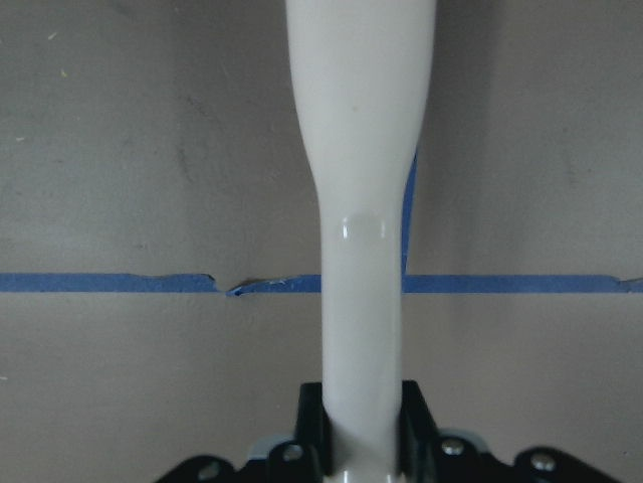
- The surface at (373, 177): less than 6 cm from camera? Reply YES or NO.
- NO
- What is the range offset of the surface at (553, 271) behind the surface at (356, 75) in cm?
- Around 9 cm, I think.
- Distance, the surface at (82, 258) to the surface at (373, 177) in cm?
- Approximately 15 cm.
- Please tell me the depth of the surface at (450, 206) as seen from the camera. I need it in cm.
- Roughly 20 cm.
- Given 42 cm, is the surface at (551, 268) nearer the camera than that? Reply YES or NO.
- YES
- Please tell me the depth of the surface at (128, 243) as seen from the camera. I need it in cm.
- 21 cm or so.
